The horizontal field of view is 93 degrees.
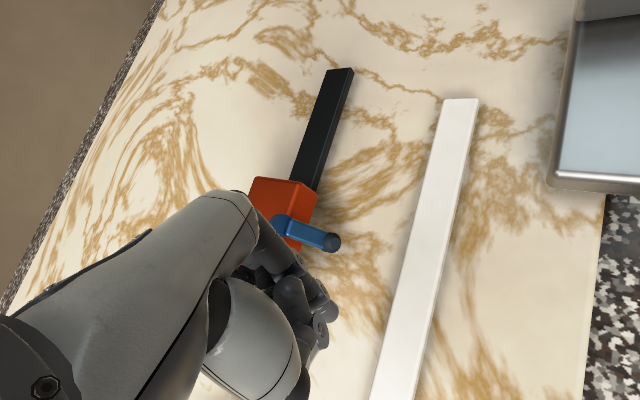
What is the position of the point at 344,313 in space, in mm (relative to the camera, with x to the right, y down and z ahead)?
(21, 99, 268)

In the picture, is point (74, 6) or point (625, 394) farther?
point (74, 6)

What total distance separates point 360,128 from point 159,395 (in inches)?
11.72

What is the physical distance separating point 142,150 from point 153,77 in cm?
18.6

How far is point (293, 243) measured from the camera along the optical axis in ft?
0.921

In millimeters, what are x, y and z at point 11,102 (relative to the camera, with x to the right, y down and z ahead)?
(-1541, -487, 1530)

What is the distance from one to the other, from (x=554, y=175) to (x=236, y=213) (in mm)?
209

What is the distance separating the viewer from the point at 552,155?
0.210m

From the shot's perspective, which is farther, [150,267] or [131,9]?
[131,9]

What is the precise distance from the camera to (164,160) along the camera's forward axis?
0.501m

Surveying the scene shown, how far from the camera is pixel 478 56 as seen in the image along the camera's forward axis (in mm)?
288

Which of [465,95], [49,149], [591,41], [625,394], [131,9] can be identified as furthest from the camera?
[131,9]

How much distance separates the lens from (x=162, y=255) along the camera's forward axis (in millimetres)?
86

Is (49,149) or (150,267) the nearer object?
(150,267)

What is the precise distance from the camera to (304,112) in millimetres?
378

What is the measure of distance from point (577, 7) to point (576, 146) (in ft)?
0.341

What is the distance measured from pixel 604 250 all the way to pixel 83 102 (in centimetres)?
228.7

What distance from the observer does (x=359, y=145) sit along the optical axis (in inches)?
12.61

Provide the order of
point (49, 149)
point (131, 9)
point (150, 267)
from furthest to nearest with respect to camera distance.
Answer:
point (131, 9)
point (49, 149)
point (150, 267)

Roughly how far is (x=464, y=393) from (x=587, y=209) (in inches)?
5.94

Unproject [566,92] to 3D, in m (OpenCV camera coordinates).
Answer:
(0.175, -0.076, 0.217)

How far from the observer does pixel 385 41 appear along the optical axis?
0.352 m

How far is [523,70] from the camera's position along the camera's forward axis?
0.263 m
